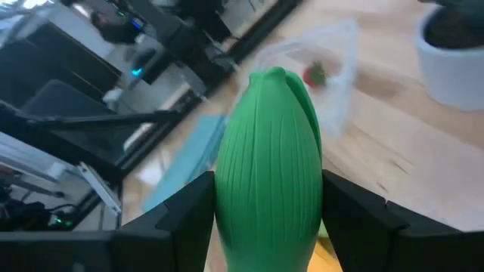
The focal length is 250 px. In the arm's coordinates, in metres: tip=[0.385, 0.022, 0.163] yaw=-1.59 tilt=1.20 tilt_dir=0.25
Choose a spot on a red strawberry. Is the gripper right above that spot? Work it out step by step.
Red strawberry: at (314, 75)
Where the gripper would land: (267, 179)
Offset right in the image: about 0.015 m
Offset up in the image: about 0.257 m
Image right, in the arm's axes = (cos(yaw), sin(yaw)) = (cos(-1.59), sin(-1.59)) = (-0.019, -1.000)
Image up, in the arm's axes = (-sin(yaw), cos(yaw)) = (1.000, -0.019)
Move = offset right * image right + offset up * image up = 0.015 * (-0.019, -1.000) + 0.257 * (1.000, -0.019) = (0.257, -0.020) m
Target = tip + move = (0.385, 0.022) + (0.257, -0.020) = (0.642, 0.002) m
Length of the move = sqrt(0.257^2 + (-0.020)^2) = 0.258 m
Lined up (within 0.02 m)? 0.258 >= 0.02, so no
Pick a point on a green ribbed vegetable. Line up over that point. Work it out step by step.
Green ribbed vegetable: at (268, 173)
Where the gripper would land: (267, 179)
Offset right in the image: about 0.011 m
Offset up in the image: about -0.014 m, ignoring height (the point only appears above the landing spot because of the viewpoint)
Image right, in the arm's axes = (cos(yaw), sin(yaw)) = (cos(-1.59), sin(-1.59)) = (-0.019, -1.000)
Image up, in the arm's axes = (-sin(yaw), cos(yaw)) = (1.000, -0.019)
Move = offset right * image right + offset up * image up = 0.011 * (-0.019, -1.000) + (-0.014) * (1.000, -0.019) = (-0.014, -0.011) m
Target = tip + move = (0.385, 0.022) + (-0.014, -0.011) = (0.371, 0.011) m
Length of the move = sqrt((-0.014)^2 + (-0.011)^2) = 0.018 m
Already lined up (within 0.02 m)? 0.018 < 0.02, so yes
